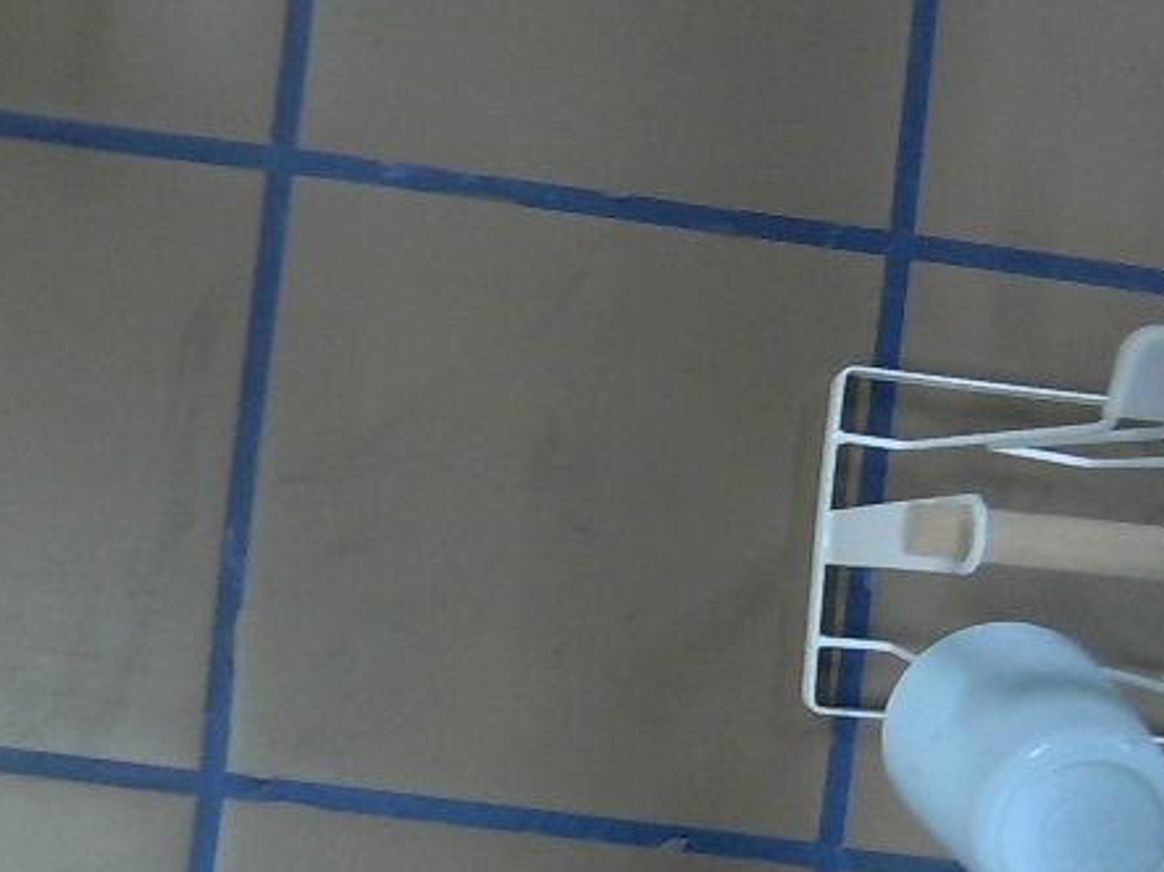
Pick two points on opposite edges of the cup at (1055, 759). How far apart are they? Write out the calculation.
Physical size ≈ 6.5 cm
Edges: (957, 857), (1121, 694)
Size in pixels = √((1121 − 957)² + (857 − 694)²) = 231 px
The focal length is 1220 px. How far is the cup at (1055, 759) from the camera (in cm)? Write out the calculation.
Distance = focal length × physical size / size in pixels = 1220 × 6.5 / 231 = 34.3 cm
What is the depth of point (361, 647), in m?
0.465
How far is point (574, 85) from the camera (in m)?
0.464
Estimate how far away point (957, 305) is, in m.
0.471
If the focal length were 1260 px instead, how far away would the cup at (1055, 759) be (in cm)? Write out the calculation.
Distance = focal length × physical size / size in pixels = 1260 × 6.5 / 231 = 35.5 cm
